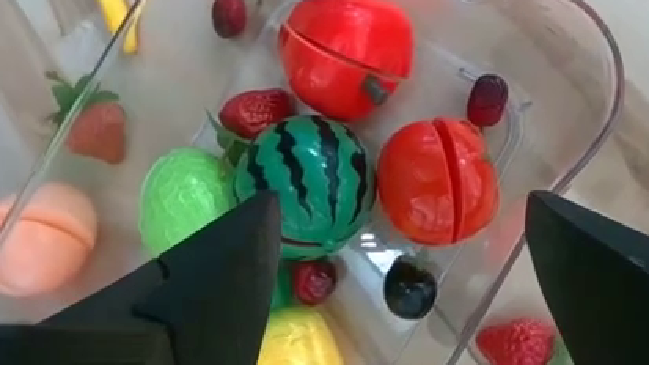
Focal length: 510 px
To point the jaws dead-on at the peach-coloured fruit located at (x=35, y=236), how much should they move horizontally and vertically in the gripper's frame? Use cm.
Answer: left by 17.1, down by 7.9
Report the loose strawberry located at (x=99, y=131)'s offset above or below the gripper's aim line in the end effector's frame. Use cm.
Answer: down by 3.8
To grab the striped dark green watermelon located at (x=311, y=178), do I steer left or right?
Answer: left
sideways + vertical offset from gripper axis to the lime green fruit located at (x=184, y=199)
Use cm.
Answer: left by 9.1, down by 5.1
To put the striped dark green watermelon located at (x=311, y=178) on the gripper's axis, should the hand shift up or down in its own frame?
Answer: down
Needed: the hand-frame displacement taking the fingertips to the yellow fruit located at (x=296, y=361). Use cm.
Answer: left by 4.1, down by 11.0, forward by 6.8
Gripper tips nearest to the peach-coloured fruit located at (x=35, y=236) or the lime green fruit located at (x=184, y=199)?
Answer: lime green fruit
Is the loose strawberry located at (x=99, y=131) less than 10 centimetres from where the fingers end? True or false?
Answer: false
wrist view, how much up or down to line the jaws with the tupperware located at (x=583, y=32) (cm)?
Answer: up by 1.1
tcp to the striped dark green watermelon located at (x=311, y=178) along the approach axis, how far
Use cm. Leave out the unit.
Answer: 8.6
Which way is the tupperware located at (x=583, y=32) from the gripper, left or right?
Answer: right
